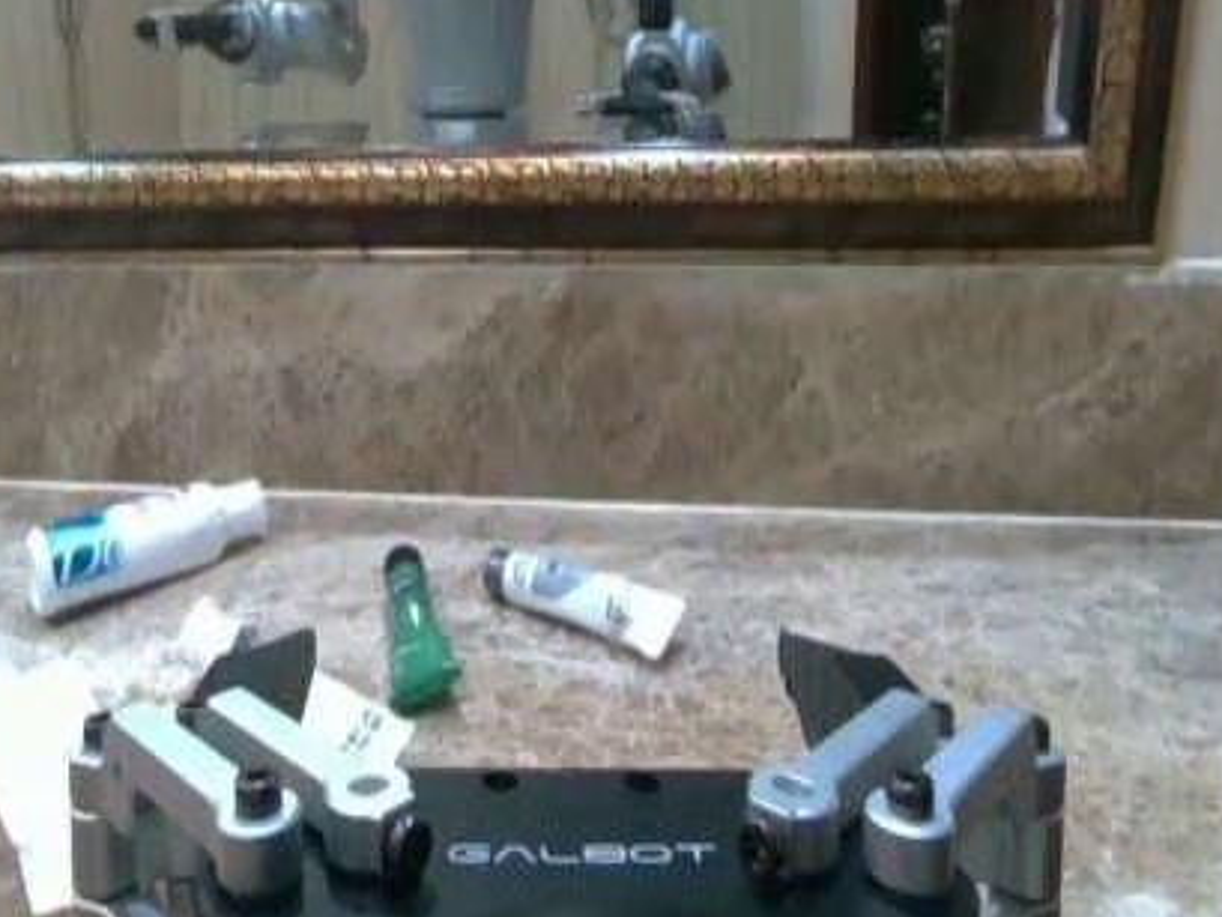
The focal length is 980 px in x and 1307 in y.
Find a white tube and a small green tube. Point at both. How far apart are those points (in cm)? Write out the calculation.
White tube: at (640, 616), depth ≈ 49.9 cm
Small green tube: at (425, 667), depth ≈ 47.4 cm
Difference across the image ≈ 10.9 cm
Depth difference = 49.9 - 47.4 = 2.5 cm
Straight-line distance = sqrt(difference across the image^2 + depth difference^2) = sqrt(10.9^2 + 2.5^2) = 11.2 cm
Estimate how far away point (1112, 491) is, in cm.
58.2
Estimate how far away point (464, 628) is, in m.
0.53
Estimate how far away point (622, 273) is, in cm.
61.4
